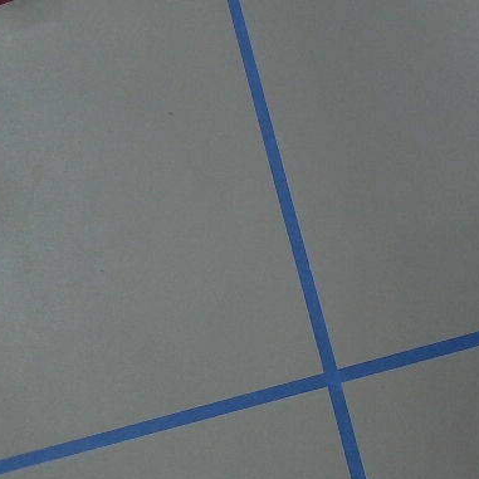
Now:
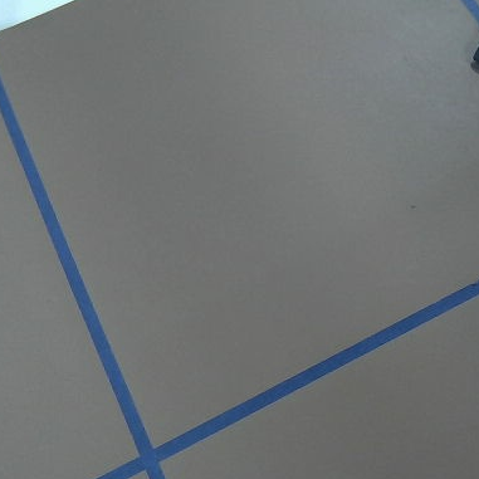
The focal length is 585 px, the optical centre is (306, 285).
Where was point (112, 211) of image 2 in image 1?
[328, 130]
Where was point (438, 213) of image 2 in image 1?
out of view
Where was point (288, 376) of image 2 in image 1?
out of view
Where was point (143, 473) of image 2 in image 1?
[325, 389]
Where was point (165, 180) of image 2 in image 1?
[385, 106]
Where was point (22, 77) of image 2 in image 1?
out of view
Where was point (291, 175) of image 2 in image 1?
out of view
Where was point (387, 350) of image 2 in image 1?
out of view
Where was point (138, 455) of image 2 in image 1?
[322, 372]
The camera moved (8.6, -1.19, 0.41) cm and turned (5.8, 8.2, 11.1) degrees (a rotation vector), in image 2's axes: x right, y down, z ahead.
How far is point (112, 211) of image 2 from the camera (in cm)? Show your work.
Match in image 1: (328, 130)
Lens distortion: small
Without the rotation = (328, 130) rotated by (-5.8, -8.2, -11.1) degrees = (221, 197)
Disparity in x = 221 - 112 = 109 px
Pixels from centre = 221 - 306 = -85 px
Depth = (focal length · move right - pixels from centre · move ahead) / disparity = (585 · 8.6 - (-85) · 0.41) / 109 = (5031 - (-34.85)) / 109 = 5065.85 / 109 = 46.5 cm
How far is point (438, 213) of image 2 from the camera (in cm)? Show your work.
Match in image 1: out of view, so can't triangulate
Depth ≈ 45.8 cm
